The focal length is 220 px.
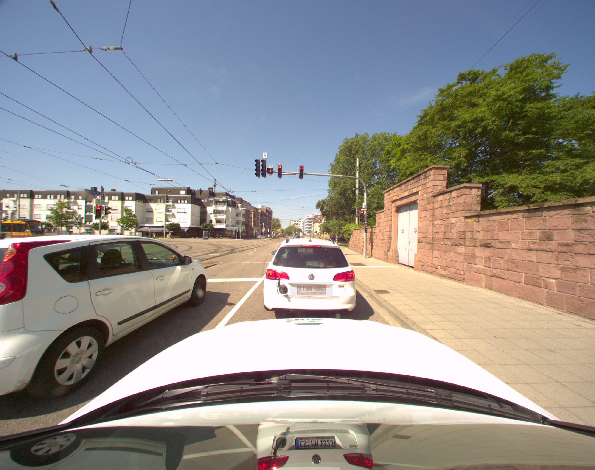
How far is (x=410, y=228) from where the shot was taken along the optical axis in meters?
10.1

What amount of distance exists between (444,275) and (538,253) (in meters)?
2.95

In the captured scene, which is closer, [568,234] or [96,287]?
[96,287]

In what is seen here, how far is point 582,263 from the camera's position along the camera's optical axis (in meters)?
3.71

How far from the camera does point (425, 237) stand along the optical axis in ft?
27.4

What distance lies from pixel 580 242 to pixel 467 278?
9.20ft

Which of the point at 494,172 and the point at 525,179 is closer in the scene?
the point at 525,179

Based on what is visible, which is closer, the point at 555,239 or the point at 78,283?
the point at 78,283

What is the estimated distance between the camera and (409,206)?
10265 millimetres

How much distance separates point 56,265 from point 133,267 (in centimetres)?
100

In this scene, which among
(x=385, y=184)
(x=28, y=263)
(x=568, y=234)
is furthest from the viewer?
(x=385, y=184)

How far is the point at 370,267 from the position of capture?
9.92m

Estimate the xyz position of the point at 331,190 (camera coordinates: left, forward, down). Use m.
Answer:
(-3.87, 28.58, -5.47)

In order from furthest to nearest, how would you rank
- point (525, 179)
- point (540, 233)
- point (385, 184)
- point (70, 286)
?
point (385, 184) > point (525, 179) > point (540, 233) > point (70, 286)

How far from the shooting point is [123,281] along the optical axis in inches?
111

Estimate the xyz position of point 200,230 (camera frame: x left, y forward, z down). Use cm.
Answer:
(3224, 7099, -102)

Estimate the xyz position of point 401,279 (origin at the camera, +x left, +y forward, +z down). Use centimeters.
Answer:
(-320, 713, 143)

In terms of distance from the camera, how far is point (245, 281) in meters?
7.12

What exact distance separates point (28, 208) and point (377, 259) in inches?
3681

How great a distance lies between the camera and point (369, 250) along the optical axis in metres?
15.8

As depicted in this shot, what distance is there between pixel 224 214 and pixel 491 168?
2622 inches

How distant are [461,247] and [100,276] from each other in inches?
314

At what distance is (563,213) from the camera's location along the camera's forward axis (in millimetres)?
3989
